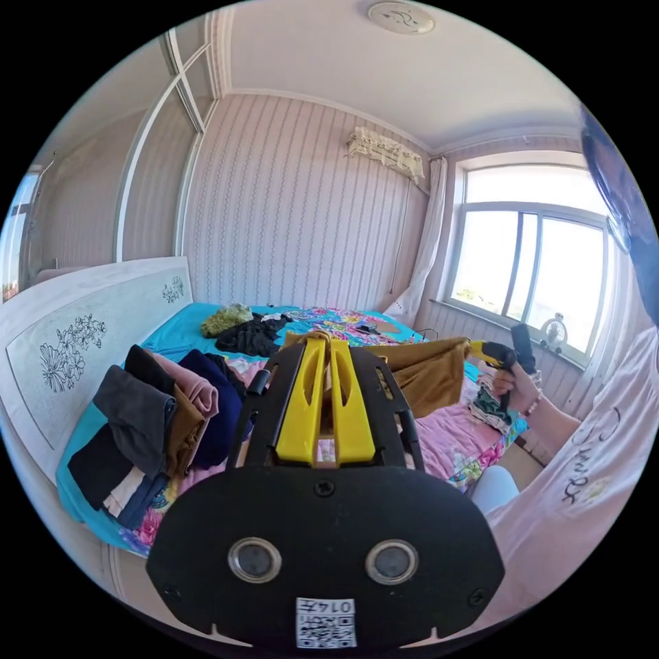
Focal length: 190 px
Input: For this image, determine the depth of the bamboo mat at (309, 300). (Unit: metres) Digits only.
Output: Not found
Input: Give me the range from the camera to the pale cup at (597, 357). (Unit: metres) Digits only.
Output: No pale cup in this image
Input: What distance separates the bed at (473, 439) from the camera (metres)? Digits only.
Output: 0.67
